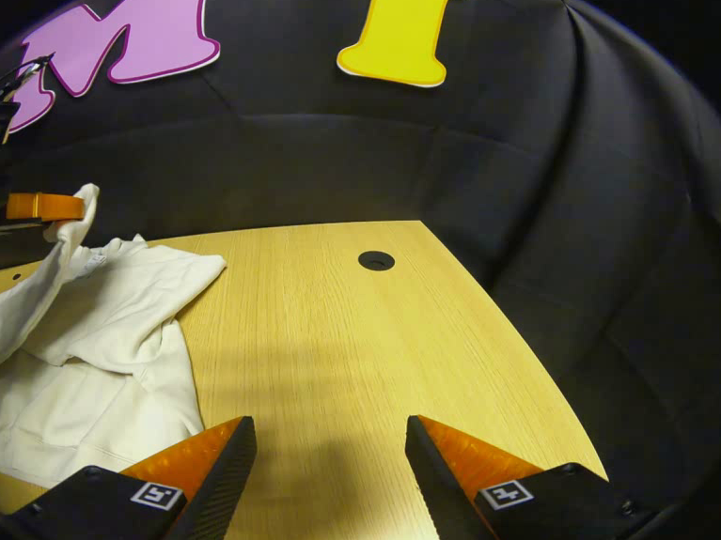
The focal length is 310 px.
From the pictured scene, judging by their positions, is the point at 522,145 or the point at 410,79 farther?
the point at 522,145

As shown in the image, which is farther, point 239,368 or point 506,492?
point 239,368

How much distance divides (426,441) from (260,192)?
0.47 m

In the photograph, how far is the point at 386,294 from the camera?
0.40 meters

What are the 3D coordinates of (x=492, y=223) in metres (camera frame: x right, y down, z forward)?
(0.283, -0.118, 0.601)

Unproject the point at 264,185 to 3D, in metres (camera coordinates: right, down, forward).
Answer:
(-0.152, -0.159, 0.458)

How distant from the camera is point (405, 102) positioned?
0.41m

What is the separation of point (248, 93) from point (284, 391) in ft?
1.36

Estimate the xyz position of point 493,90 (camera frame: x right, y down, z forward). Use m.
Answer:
(0.243, -0.364, 0.408)

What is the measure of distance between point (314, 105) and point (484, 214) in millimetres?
413

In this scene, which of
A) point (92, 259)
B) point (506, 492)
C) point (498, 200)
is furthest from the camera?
point (498, 200)

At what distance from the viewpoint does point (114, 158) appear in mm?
310

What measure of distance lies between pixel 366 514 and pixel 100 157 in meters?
0.59

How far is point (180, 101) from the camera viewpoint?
293 millimetres

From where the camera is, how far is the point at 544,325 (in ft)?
1.92

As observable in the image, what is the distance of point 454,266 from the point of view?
484 millimetres

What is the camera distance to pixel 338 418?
234 millimetres

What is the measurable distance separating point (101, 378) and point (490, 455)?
1.081 feet

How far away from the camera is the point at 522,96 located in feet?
1.38

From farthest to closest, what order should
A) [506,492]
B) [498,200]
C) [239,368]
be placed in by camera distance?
[498,200]
[239,368]
[506,492]

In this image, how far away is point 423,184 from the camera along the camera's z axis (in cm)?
54.7

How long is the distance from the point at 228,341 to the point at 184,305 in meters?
0.08

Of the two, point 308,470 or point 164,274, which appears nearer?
point 308,470
